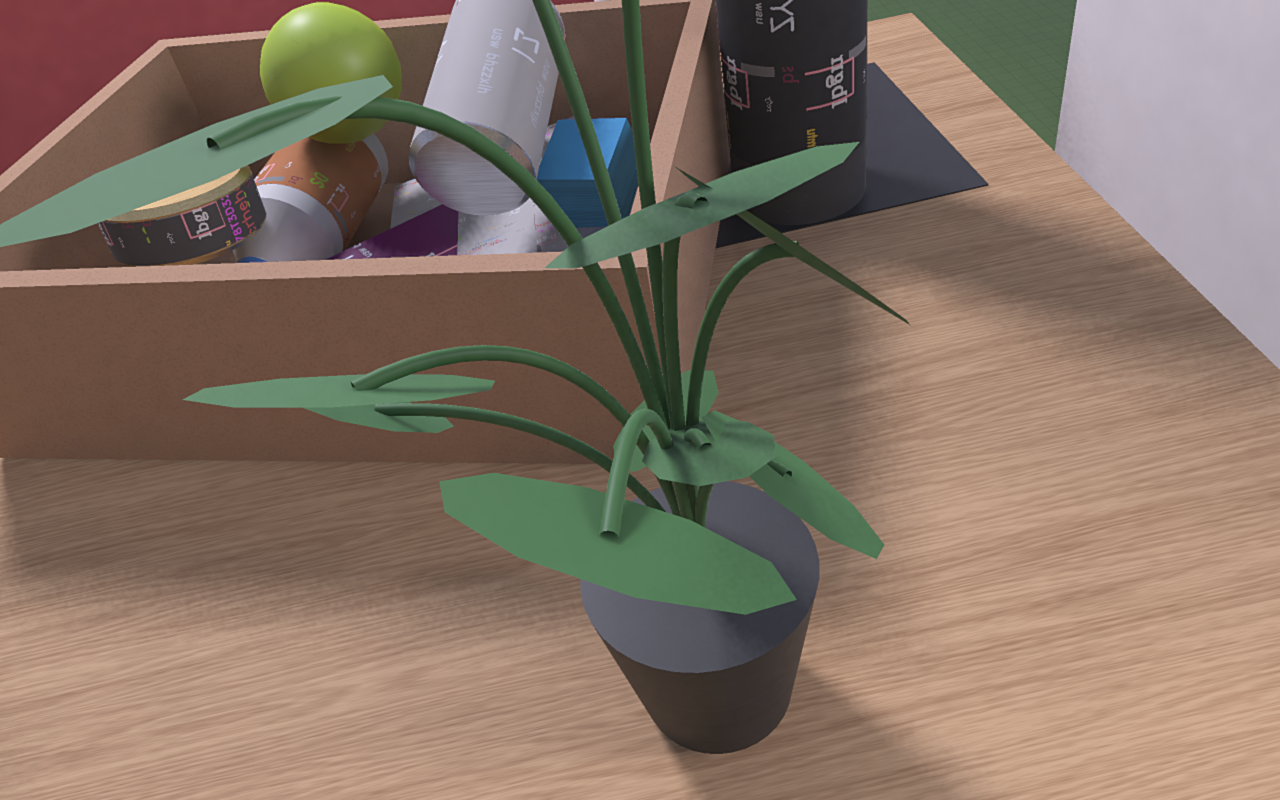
Report the depth difference of the block at <576, 176> with respect to the spot at pixel <1191, 546>.
A) 7 cm
B) 11 cm
C) 28 cm
D) 17 cm
Answer: B
Where along the depth axis is the spot at pixel <137, 255>, counting from the camera?
A) 93 cm
B) 53 cm
C) 18 cm
D) 31 cm
Answer: B
Give the 3D distance separating the block at <576, 176> and the spot at pixel <203, 268>.
A) 19 cm
B) 40 cm
Answer: A
